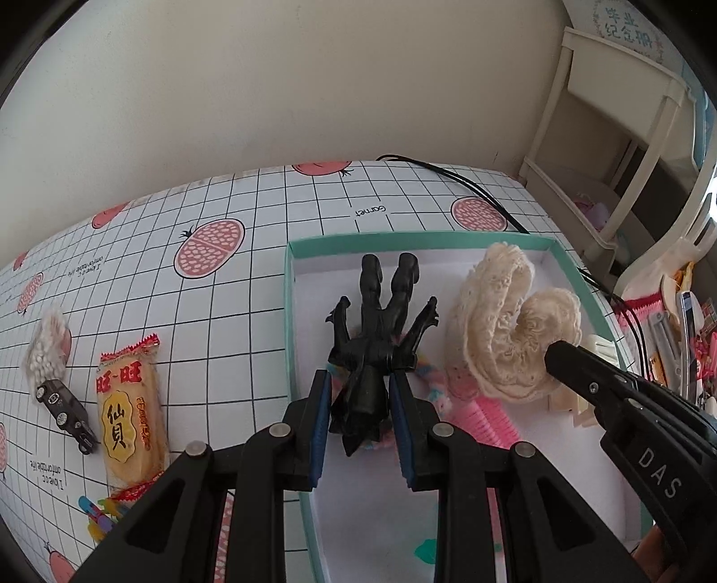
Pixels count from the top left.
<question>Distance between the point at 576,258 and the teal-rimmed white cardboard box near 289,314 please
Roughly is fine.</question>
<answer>12 inches.</answer>
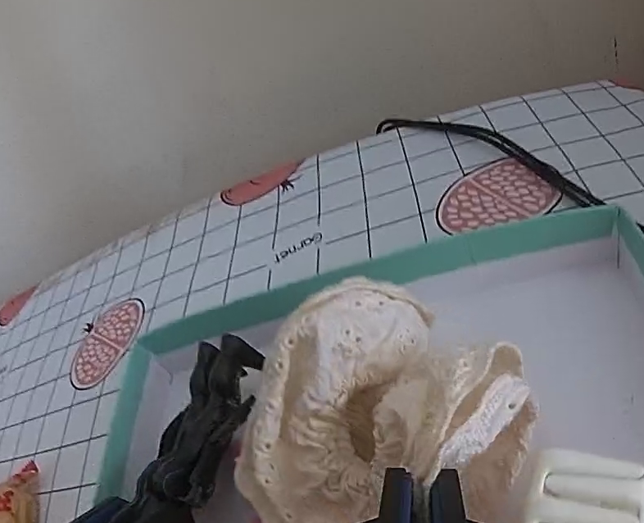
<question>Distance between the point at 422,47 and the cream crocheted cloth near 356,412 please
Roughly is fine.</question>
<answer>13 inches.</answer>
